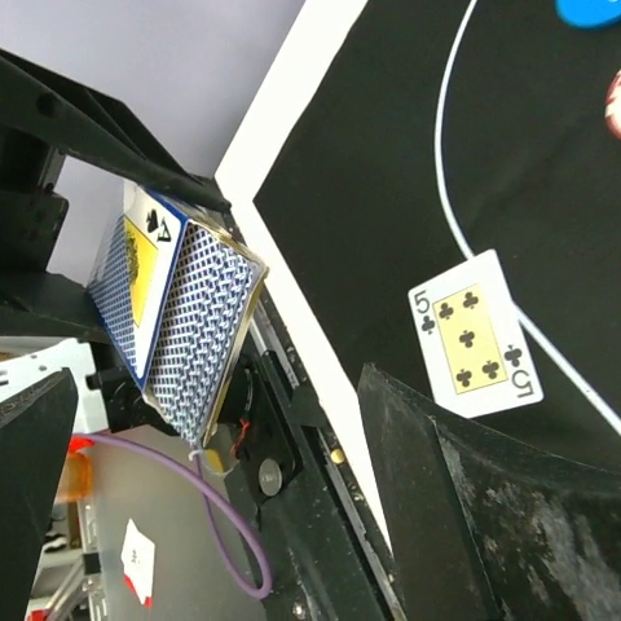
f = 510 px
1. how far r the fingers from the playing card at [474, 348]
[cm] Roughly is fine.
approx. 20 cm
